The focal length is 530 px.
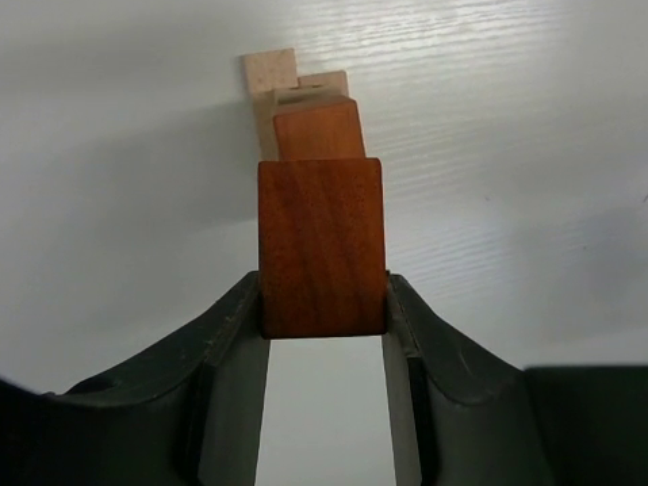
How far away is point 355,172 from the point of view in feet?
0.422

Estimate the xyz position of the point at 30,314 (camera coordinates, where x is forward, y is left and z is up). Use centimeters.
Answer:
(30.0, 16.1, -3.9)

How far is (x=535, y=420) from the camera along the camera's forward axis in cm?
3.7

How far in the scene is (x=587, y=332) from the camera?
1.132 ft

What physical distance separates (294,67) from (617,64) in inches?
7.29

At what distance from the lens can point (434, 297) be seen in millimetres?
324

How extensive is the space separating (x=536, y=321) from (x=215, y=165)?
222 millimetres

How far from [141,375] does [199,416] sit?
0.035 feet

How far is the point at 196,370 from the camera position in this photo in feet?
0.267

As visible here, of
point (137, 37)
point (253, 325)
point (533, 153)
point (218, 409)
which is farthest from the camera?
point (533, 153)

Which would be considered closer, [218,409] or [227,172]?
[218,409]

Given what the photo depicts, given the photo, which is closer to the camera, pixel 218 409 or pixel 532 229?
pixel 218 409

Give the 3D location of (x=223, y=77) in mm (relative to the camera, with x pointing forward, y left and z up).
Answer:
(270, 51, 84)

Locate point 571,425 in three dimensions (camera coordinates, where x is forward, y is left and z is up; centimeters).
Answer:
(3.2, -1.5, -1.1)

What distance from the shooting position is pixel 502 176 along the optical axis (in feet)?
0.995

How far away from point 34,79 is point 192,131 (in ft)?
0.257

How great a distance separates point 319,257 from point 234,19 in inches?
7.10

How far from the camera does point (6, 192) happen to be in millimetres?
277

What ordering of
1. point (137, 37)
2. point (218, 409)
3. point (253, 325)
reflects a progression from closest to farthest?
point (218, 409)
point (253, 325)
point (137, 37)

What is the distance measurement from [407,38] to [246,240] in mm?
140

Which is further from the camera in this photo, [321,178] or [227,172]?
[227,172]

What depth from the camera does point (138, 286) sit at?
0.301m

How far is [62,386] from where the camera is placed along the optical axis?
317 mm
